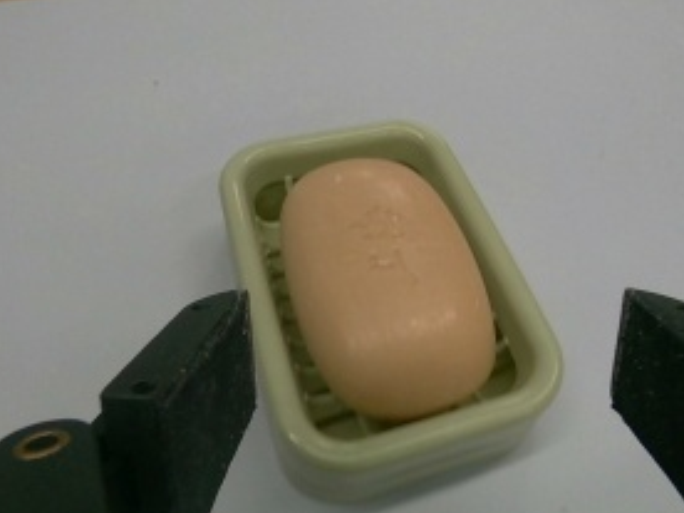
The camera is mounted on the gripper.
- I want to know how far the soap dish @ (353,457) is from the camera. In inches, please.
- around 5.3in
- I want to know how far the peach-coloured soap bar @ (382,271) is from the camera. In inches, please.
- around 5.8in
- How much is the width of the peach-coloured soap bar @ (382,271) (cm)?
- around 5.1cm
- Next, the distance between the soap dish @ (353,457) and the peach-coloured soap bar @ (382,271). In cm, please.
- around 4.9cm
